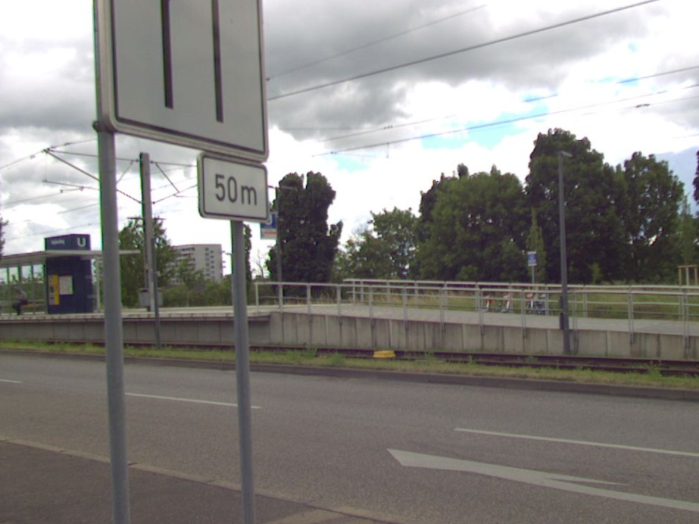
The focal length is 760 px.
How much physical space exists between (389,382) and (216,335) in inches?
560

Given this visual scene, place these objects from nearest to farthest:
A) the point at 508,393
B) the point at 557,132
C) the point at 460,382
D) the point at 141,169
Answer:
the point at 508,393 < the point at 460,382 < the point at 141,169 < the point at 557,132

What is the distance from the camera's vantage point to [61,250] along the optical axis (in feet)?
116

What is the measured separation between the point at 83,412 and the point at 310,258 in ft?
161

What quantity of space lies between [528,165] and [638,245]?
323 inches

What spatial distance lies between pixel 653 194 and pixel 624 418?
40708mm

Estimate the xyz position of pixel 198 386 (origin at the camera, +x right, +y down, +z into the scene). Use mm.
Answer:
(-2509, 2017, 12596)

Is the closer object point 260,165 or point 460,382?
point 260,165

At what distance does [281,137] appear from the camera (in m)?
4.31

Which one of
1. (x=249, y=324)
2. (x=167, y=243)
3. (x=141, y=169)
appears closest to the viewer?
(x=249, y=324)

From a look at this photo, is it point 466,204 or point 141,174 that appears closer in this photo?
point 141,174

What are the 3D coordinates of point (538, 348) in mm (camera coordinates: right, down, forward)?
(4652, 2056, 18277)

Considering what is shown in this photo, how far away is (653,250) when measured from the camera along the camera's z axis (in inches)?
1769

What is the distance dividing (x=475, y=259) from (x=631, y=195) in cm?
1061

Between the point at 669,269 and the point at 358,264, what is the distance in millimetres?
17496

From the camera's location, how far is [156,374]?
1511 centimetres

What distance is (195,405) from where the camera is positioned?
34.2 feet

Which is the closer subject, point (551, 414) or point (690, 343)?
point (551, 414)

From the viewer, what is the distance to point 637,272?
147 feet

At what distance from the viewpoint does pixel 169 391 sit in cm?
1218

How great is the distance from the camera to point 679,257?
41150mm

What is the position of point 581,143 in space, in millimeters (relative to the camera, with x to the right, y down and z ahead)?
(14003, -6899, 45233)

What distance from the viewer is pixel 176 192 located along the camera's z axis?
32666 mm
